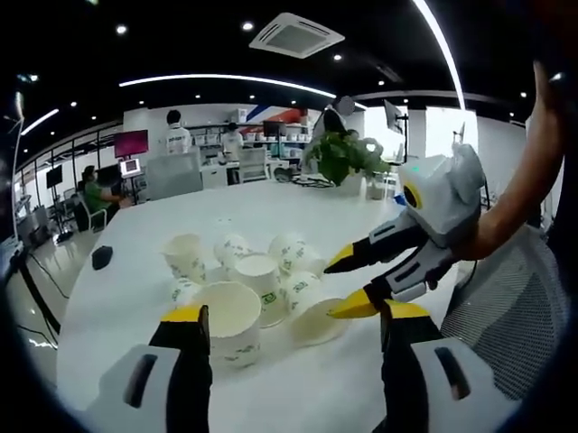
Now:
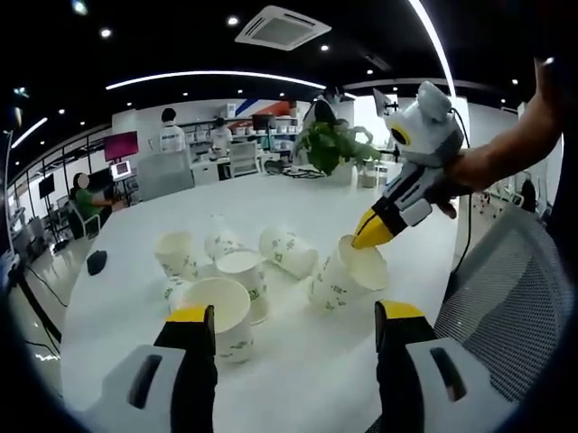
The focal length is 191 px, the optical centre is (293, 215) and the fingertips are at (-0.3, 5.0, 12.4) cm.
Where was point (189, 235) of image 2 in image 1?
[197, 238]
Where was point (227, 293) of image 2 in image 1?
[235, 298]
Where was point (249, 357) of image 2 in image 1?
[255, 361]
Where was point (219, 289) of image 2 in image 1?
[228, 293]
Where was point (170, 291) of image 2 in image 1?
[178, 292]
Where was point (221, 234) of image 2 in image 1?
[231, 238]
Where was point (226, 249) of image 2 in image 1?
[235, 254]
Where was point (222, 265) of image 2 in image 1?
[232, 269]
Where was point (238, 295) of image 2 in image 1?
[247, 300]
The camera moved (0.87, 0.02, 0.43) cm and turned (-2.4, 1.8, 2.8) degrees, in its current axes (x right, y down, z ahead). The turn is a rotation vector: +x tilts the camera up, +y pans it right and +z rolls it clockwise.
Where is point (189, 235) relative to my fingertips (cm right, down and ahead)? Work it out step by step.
In image 1: (197, 238)
Lens distortion: too large to triangulate
Estimated depth ≈ 27.6 cm
Right of the camera ≈ -16.9 cm
Down from the camera ≈ 3.3 cm
From the fingertips = (right, down, depth) − fingertips = (-16.9, 3.3, 27.6) − (-0.3, 5.0, 12.4) = (-16.6, -1.7, 15.2) cm
If I closed now, would that point be between the fingertips? no
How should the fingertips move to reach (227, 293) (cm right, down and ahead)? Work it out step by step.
In image 1: (235, 298)
Lens distortion: small
Corrected for the turn = (235, 298) rotated by (2.4, -1.8, -2.8) degrees = (233, 292)
Disparity in x = 233 − 227 = 6 px, too small to triangulate
Estimated depth ≈ 16.9 cm
Right of the camera ≈ -6.5 cm
Down from the camera ≈ 7.7 cm
From the fingertips = (right, down, depth) − fingertips = (-6.5, 7.7, 16.9) − (-0.3, 5.0, 12.4) = (-6.2, 2.7, 4.5) cm
If I closed now, would that point be between the fingertips? no
